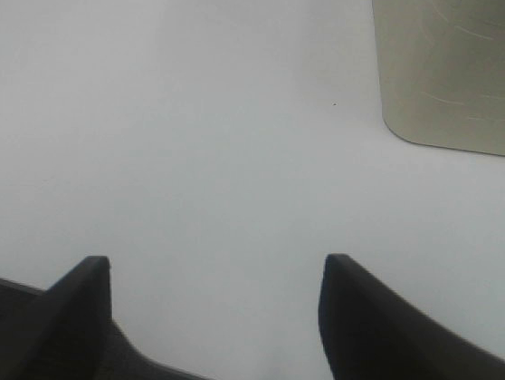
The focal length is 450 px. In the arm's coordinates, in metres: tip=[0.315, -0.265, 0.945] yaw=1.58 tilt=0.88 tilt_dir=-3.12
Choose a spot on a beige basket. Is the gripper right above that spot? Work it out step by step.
Beige basket: pixel (442, 54)
Going straight down, the gripper lands at: (211, 373)
Error right in the image ≈ 0.174 m
Error up in the image ≈ 0.213 m
Image right, in the arm's axes = (cos(yaw), sin(yaw)) = (cos(1.58), sin(1.58)) = (-0.009, 1.000)
Image up, in the arm's axes = (-sin(yaw), cos(yaw)) = (-1.000, -0.009)
Move = error right × image right + error up × image up = 0.174 × (-0.009, 1.000) + 0.213 × (-1.000, -0.009) = (-0.215, 0.172) m
New position = tip + move = (0.315, -0.265) + (-0.215, 0.172) = (0.100, -0.093) m
Length of the move = √((-0.215)² + 0.172²) = 0.275 m
Lined up (within 0.02 m)? 0.275 ≥ 0.02, so no
